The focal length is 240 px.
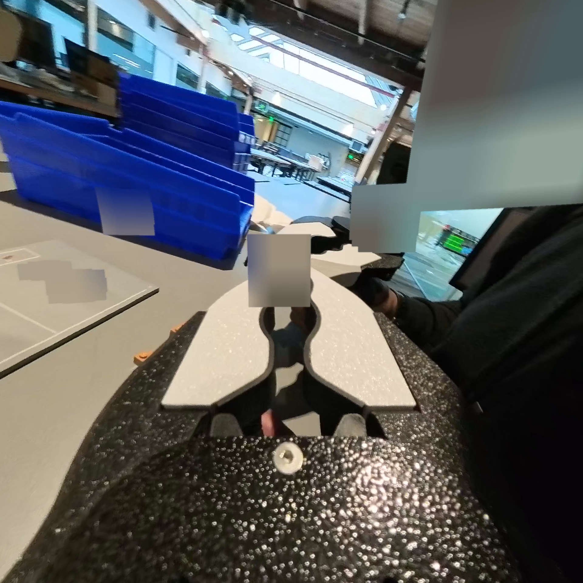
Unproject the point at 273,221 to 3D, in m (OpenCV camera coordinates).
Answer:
(-0.041, -0.164, 0.570)

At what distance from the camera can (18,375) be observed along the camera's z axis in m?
0.15

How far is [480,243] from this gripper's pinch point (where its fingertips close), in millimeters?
909

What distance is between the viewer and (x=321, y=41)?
15.172 ft

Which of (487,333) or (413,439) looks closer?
(413,439)

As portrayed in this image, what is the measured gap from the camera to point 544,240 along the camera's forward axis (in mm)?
227

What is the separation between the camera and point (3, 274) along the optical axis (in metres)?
0.20

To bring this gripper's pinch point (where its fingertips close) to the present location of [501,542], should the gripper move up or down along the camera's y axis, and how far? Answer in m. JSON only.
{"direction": "down", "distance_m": 0.051}

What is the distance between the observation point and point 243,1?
4516 millimetres

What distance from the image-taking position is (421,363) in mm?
74

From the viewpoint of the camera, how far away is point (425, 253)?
452.9cm

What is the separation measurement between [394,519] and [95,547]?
0.05 m

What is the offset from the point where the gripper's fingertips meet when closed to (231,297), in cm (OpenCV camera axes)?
(-2.4, 1.3, -4.1)

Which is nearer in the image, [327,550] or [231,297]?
[327,550]

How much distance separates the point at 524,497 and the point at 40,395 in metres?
0.29

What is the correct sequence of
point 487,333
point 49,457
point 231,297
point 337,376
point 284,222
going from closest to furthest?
point 337,376 < point 231,297 < point 49,457 < point 487,333 < point 284,222

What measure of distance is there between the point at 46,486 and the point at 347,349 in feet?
0.52

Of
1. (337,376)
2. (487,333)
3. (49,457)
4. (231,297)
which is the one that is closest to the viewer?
(337,376)

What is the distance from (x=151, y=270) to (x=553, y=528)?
1.225ft

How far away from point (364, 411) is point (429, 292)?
3788mm

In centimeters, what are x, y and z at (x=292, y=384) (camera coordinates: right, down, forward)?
(0.1, 8.4, 22.2)

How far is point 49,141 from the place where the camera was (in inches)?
10.87

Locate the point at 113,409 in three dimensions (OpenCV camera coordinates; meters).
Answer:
(-0.044, 0.029, 0.061)

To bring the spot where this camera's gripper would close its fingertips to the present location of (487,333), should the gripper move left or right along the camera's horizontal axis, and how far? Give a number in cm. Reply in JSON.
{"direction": "right", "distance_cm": 16.6}

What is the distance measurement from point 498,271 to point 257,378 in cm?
31.7

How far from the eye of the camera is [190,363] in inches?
2.89

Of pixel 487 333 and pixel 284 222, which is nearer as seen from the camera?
pixel 487 333
